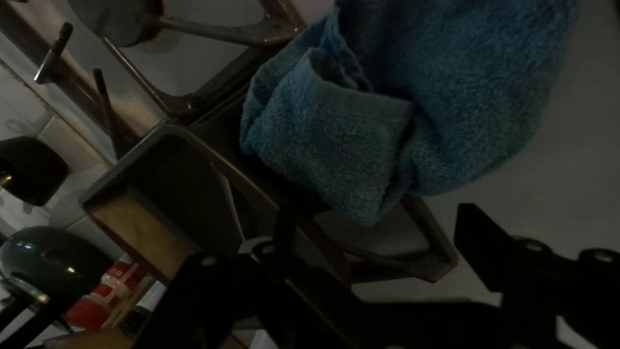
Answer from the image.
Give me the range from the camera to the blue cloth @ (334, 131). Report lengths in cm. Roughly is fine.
about 21 centimeters
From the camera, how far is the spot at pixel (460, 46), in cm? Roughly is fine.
about 18 centimeters
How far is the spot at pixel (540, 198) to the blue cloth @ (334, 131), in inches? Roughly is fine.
about 6 inches
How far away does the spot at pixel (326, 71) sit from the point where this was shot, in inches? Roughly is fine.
about 8 inches
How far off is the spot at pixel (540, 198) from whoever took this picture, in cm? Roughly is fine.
about 24 centimeters
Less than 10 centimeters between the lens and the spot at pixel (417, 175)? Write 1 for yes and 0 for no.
0
